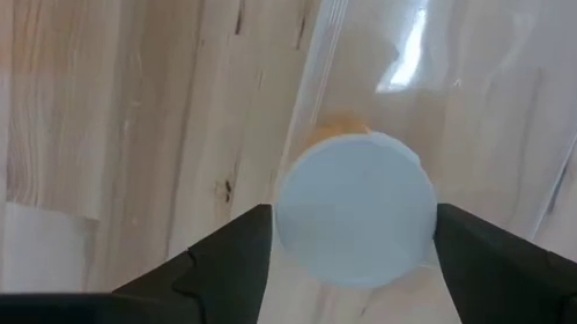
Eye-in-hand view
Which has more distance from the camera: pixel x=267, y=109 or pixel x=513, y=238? pixel x=267, y=109
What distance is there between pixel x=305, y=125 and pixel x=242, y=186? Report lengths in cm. 4.2
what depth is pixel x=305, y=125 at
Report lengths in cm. 16.9
